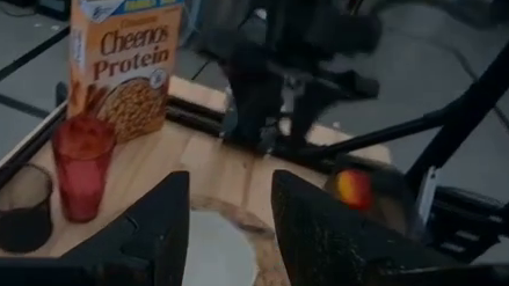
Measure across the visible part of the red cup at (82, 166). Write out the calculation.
Actual size ≈ 7.0 cm
Opposite edges: (55, 160), (105, 172)
Apparent size = √((105 − 55)² + (172 − 160)²) = 51 px
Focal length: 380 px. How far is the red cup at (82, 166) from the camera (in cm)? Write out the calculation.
Depth = focal length × actual size / apparent size = 380 × 7.0 / 51 = 52.2 cm
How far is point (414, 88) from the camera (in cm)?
335.8
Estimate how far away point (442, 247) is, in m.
0.836
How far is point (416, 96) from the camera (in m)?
3.232
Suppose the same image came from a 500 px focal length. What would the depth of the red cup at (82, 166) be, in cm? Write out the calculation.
Depth = focal length × actual size / apparent size = 500 × 7.0 / 51 = 68.6 cm
